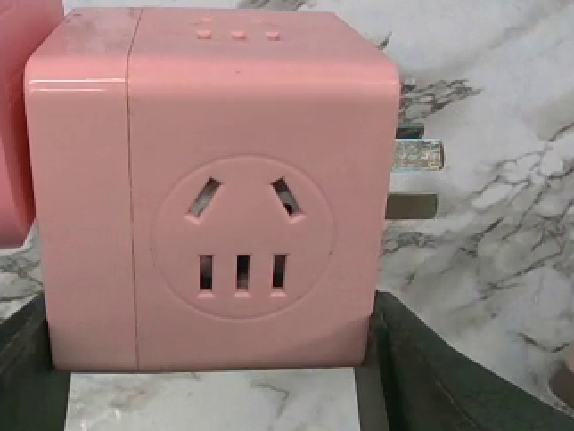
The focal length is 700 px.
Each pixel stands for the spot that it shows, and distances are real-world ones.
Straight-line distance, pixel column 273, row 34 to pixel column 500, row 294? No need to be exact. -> ~258 mm
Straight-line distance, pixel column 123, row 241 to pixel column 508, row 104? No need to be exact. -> ~317 mm
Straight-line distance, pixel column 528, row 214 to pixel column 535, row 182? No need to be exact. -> ~19 mm
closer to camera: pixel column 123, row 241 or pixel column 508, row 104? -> pixel column 123, row 241
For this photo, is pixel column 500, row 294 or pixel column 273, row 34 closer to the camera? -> pixel column 273, row 34
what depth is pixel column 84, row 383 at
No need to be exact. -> ~318 mm
